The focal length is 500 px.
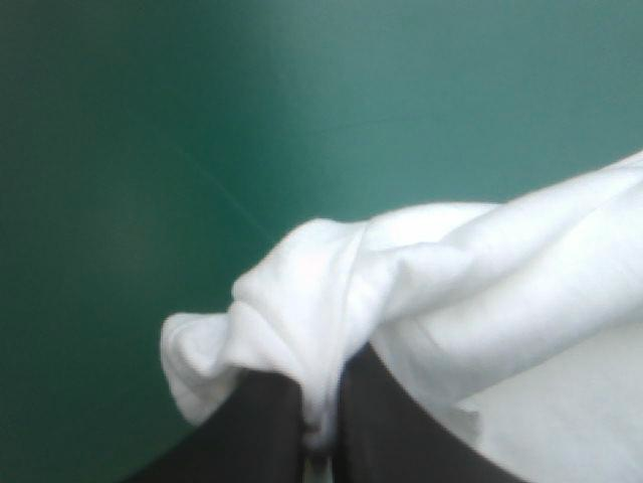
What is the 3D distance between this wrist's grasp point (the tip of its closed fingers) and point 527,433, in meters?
0.103

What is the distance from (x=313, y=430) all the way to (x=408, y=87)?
0.636 feet

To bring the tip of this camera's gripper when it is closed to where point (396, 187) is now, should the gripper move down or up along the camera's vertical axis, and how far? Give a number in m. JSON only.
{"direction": "up", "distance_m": 0.045}

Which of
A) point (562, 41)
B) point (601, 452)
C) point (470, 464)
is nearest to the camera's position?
point (470, 464)

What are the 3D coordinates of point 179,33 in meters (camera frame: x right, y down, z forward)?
(-0.079, -0.105, 0.286)

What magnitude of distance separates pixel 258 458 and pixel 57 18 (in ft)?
1.059

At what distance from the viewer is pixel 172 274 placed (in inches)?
9.11

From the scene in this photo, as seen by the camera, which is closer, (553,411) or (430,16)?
(553,411)

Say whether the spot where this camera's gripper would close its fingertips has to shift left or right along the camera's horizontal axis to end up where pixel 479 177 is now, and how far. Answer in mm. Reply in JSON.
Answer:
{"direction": "right", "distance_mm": 72}

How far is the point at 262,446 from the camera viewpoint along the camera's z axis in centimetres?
6.6

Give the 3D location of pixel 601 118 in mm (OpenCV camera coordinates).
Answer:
(128, -44, 226)

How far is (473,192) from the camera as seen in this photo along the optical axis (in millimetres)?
223

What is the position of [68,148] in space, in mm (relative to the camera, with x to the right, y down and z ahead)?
(-133, -36, 268)

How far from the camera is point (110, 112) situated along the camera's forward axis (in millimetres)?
273

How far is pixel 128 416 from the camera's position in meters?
0.210

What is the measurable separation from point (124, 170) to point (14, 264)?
69 millimetres

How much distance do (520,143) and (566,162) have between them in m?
0.021

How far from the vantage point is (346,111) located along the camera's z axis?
250mm

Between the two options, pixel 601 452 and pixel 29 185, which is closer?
pixel 601 452

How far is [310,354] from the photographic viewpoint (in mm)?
94

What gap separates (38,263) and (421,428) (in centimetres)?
23.0

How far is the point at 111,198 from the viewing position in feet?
0.827

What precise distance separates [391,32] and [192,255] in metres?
0.154

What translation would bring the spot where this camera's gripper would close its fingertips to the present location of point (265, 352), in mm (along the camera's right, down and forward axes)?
(-11, -6, -28)

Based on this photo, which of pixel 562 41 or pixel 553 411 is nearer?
pixel 553 411

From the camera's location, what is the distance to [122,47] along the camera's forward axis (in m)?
0.289

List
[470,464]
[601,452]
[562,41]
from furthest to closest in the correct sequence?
[562,41], [601,452], [470,464]
